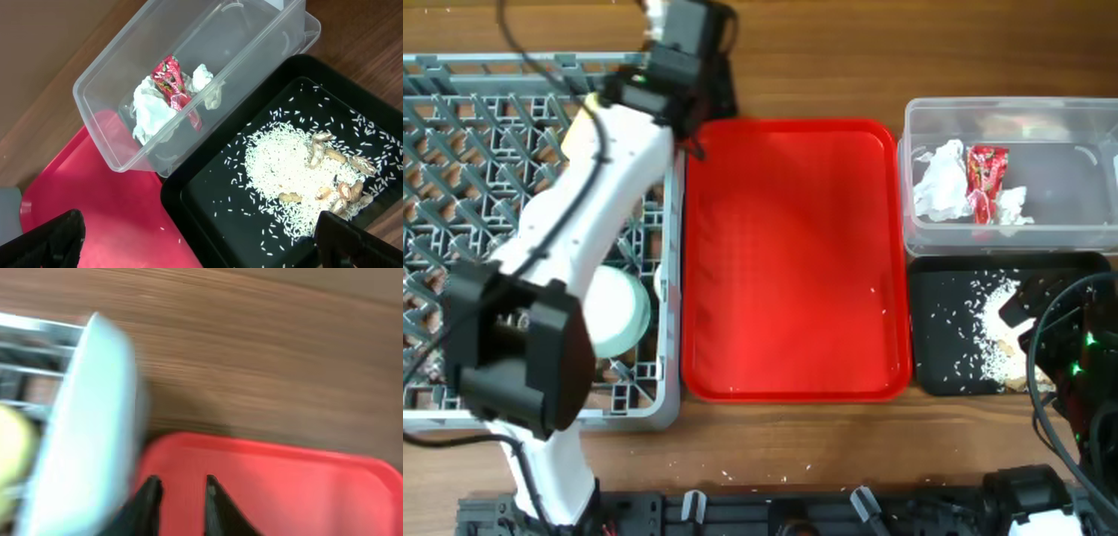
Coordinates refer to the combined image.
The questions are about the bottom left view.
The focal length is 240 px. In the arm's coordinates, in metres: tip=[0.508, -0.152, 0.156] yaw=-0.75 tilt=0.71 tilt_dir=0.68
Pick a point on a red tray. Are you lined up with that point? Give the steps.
Red tray: pixel (280, 490)
Going straight down, the gripper lands at: (162, 473)
Offset right in the picture ≈ 0.127 m
Offset up in the picture ≈ -0.019 m
Picture right, in the arm's axes = (cos(yaw), sin(yaw)) = (cos(-0.75), sin(-0.75)) = (0.732, -0.682)
Picture up, in the arm's axes = (-sin(yaw), cos(yaw)) = (0.682, 0.732)
Move = offset right × picture right + offset up × picture up = 0.127 × (0.732, -0.682) + (-0.019) × (0.682, 0.732) = (0.080, -0.101) m
Goal = tip + move = (0.508, -0.152) + (0.080, -0.101) = (0.588, -0.253) m
Distance to move = √(0.080² + (-0.101)²) = 0.129 m
Lined up (within 0.02 m)? 0.129 ≥ 0.02, so no
